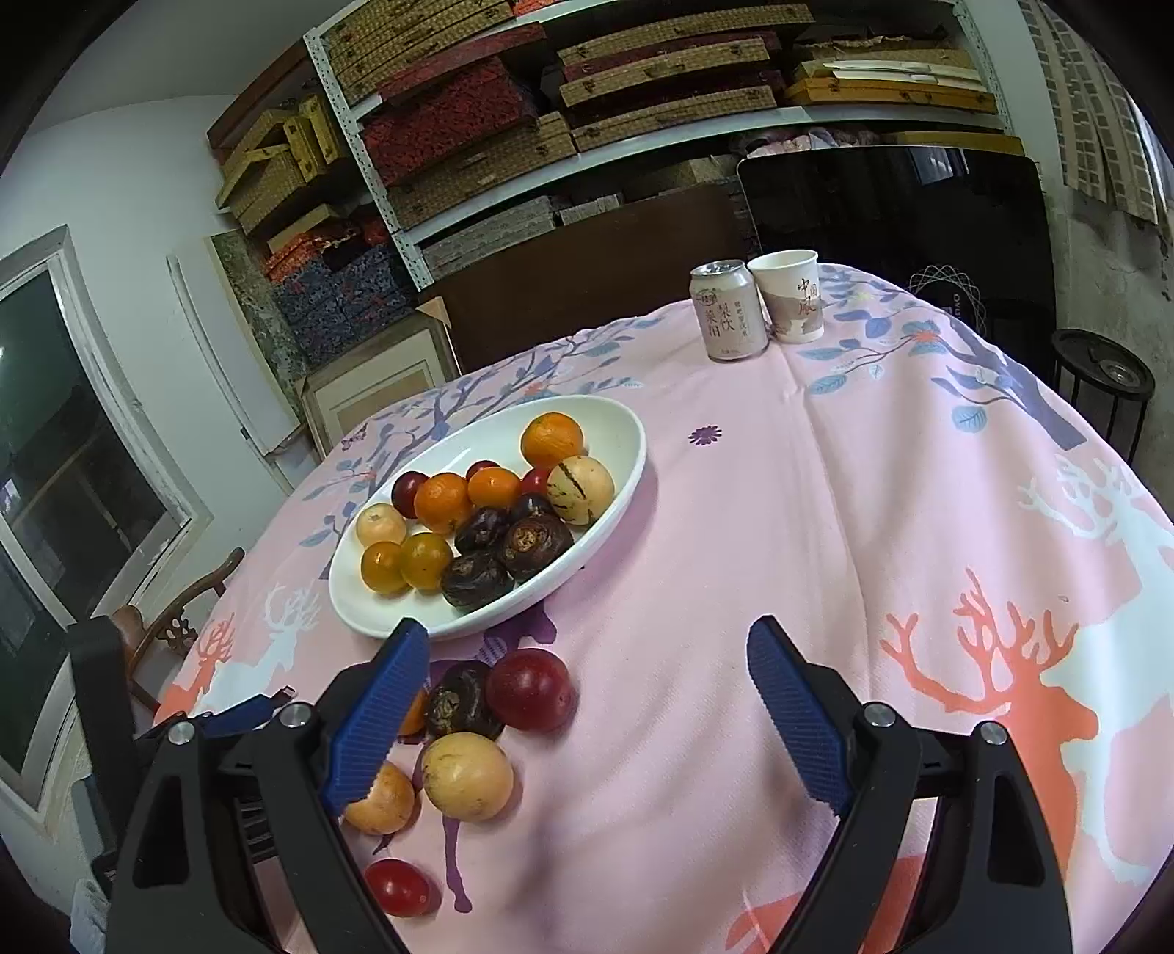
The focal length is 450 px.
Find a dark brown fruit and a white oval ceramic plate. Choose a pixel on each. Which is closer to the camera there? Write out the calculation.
Dark brown fruit: pixel (536, 541), depth ≈ 24.6 cm
White oval ceramic plate: pixel (613, 432), depth ≈ 33.4 cm
Comparison: 24.6 < 33.4
Closer to the camera: dark brown fruit
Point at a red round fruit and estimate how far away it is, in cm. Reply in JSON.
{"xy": [527, 687], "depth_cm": 17.8}
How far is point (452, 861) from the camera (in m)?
0.147
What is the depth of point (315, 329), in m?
1.321
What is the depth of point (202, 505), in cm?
98.8
